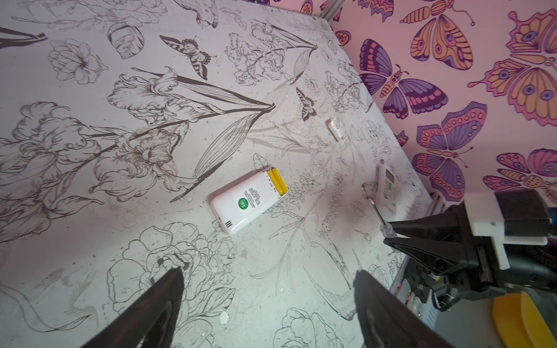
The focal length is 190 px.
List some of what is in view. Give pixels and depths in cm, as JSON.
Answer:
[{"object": "small white cover", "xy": [336, 129], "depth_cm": 50.0}]

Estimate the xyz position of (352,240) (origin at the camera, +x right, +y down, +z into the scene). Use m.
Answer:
(0.172, 0.133, 0.394)

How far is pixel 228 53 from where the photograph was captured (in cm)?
39.9

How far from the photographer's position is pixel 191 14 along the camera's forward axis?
1.263 feet

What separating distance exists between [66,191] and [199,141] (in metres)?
0.155

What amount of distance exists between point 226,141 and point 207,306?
21.7cm

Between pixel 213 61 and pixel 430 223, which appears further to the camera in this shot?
pixel 213 61

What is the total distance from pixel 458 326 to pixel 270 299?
1.714 feet

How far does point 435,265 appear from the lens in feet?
0.834

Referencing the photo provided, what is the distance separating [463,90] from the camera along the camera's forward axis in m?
0.565

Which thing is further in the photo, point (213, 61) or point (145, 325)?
point (213, 61)

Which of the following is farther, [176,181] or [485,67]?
[485,67]

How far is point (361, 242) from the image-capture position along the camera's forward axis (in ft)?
1.333

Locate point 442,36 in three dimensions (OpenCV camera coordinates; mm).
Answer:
(504, -359, 561)

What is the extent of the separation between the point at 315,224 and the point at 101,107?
14.20 inches

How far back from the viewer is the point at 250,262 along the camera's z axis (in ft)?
0.909

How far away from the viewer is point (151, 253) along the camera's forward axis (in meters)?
0.223

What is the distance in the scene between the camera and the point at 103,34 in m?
0.284
